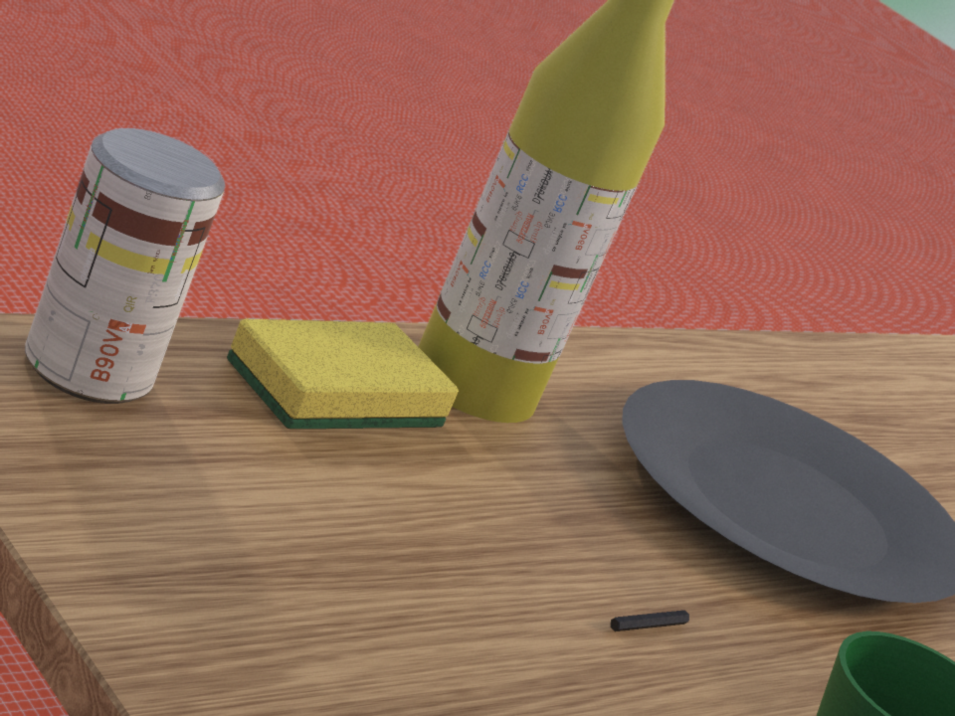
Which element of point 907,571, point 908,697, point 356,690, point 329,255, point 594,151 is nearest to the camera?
point 356,690

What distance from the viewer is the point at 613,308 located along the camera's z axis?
355.1cm

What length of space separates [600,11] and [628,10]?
18 mm

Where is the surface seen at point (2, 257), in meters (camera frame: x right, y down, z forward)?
(-0.647, -0.137, 2.877)

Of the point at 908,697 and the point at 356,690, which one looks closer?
the point at 356,690

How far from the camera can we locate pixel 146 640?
2.882 ft

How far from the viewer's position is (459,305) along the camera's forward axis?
1.163 meters

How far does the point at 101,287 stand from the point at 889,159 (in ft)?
13.853

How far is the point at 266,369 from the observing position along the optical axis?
109.5cm

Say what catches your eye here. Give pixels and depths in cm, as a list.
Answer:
- plate (794,489): 124.3 cm

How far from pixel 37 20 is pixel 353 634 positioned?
2.944m

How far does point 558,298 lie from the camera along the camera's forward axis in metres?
1.150

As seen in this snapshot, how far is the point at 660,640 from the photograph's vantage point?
103.9 cm

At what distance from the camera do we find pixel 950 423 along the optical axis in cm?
144.4

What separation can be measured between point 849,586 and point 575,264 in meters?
0.227

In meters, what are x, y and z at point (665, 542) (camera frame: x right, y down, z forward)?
(0.100, 0.099, 1.131)

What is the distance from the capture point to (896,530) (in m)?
1.241

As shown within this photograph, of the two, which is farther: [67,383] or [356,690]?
[67,383]
